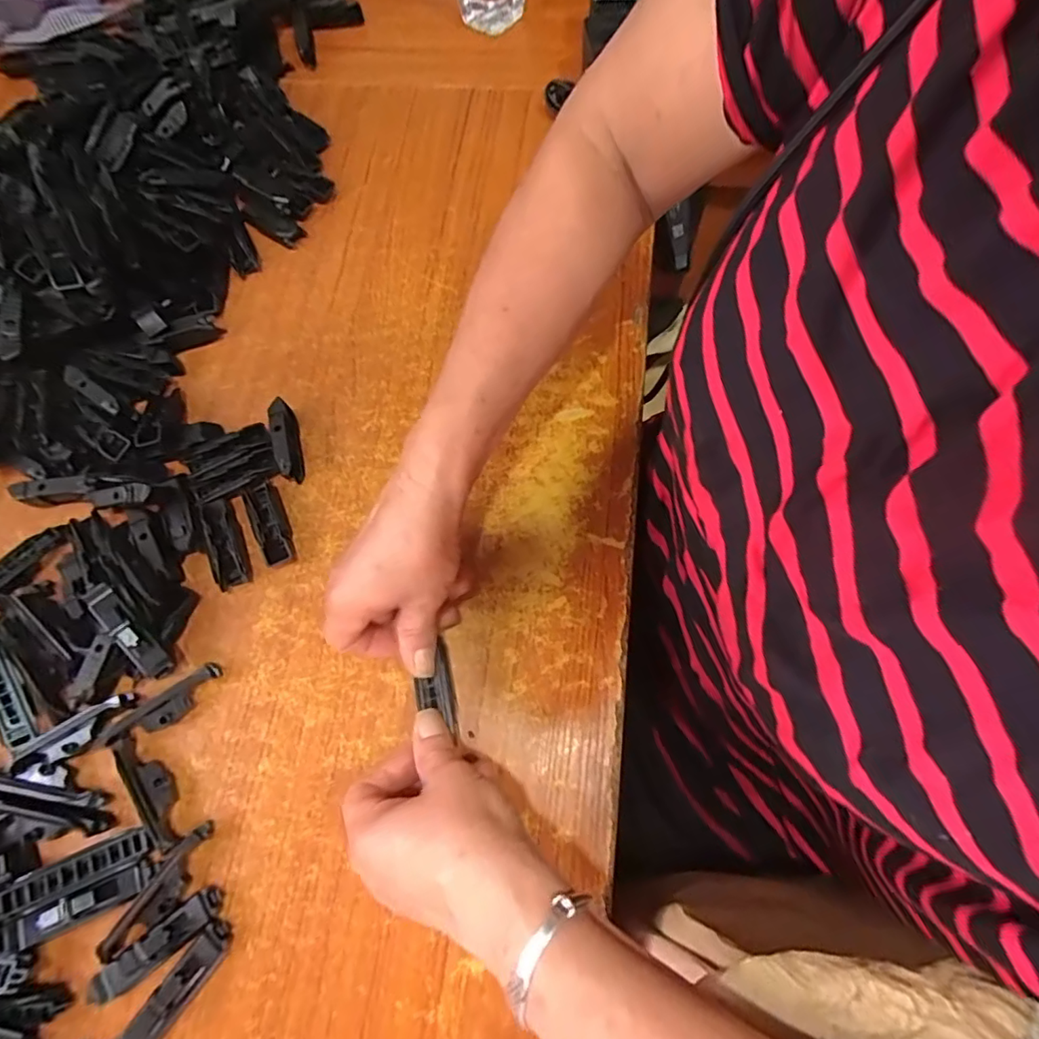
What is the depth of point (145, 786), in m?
0.33
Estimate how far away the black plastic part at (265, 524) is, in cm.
39.3
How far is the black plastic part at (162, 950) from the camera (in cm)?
30.4
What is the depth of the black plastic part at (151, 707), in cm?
35.0
